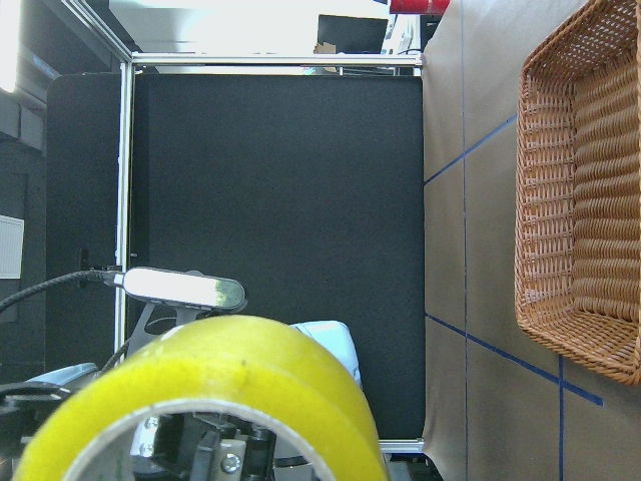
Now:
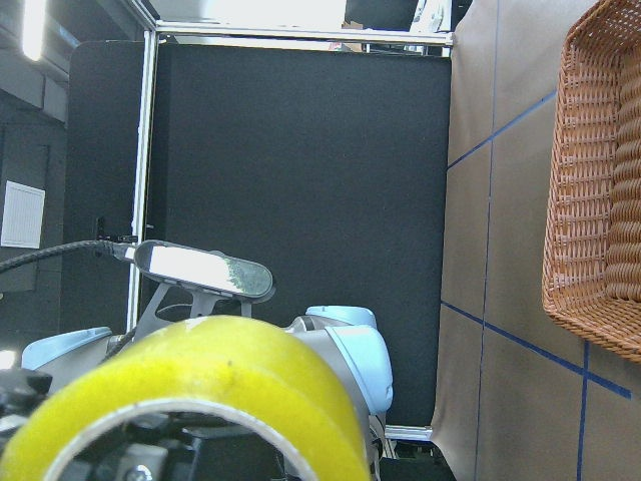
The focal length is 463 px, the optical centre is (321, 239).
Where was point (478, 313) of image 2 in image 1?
[460, 325]
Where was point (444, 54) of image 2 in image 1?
[415, 74]
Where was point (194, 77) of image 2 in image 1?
[172, 106]
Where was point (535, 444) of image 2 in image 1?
[520, 452]
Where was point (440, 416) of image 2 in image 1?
[430, 427]
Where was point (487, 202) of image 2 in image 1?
[462, 218]
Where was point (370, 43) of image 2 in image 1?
[343, 66]
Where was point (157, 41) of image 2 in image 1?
[134, 72]
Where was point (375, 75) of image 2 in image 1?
[349, 97]
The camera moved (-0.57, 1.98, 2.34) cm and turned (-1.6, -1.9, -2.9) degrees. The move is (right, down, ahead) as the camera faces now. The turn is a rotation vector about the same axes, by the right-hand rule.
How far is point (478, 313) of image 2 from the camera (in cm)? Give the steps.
Same point in image 1: (460, 325)
Lens distortion: small
With the camera's turn undone = (460, 325) rotated by (1.6, 1.9, 2.9) degrees = (472, 320)
Shift in y = 320 - 313 = 7 px, too small to triangulate
Depth by eye ≈ 102.1 cm
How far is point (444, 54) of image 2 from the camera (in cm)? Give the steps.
Same point in image 1: (415, 74)
Lens distortion: small
With the camera's turn undone = (415, 74) rotated by (1.6, 1.9, 2.9) degrees = (441, 63)
Shift in y = 63 - 54 = 9 px, too small to triangulate
Depth by eye ≈ 139.6 cm
